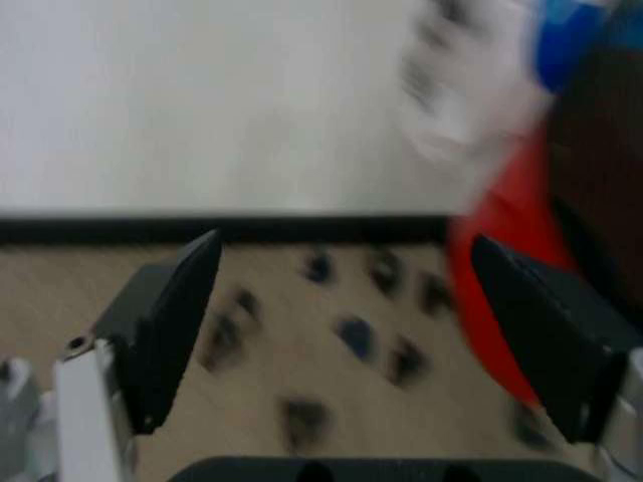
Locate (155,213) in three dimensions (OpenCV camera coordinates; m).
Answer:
(-0.248, -0.036, 0.493)

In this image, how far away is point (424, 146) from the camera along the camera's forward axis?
402 millimetres

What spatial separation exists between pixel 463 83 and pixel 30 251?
59.5cm

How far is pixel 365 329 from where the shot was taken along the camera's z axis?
478 millimetres

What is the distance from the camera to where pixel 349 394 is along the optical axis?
425mm

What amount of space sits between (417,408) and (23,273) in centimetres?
54.6

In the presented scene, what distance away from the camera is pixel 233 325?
45.1 centimetres

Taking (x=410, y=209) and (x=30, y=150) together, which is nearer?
(x=30, y=150)

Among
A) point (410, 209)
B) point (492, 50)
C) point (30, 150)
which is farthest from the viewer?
point (410, 209)

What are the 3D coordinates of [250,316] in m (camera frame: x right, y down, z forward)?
(-0.097, 0.076, 0.461)

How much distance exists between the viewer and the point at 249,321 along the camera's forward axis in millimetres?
457

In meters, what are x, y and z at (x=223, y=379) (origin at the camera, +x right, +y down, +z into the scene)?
(-0.120, 0.126, 0.409)

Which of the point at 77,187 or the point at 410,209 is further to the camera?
the point at 410,209

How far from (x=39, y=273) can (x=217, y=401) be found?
288 millimetres

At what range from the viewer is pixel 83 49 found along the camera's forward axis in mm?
361

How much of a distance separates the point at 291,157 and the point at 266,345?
0.666 feet

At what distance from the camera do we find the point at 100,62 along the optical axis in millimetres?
371

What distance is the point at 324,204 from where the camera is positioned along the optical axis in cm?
53.3

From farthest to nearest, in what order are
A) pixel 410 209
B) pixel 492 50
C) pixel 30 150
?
1. pixel 410 209
2. pixel 30 150
3. pixel 492 50

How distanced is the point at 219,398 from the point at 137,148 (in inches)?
10.57

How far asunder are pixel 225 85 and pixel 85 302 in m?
0.284

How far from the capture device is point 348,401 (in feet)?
1.374

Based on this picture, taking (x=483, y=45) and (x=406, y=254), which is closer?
(x=483, y=45)
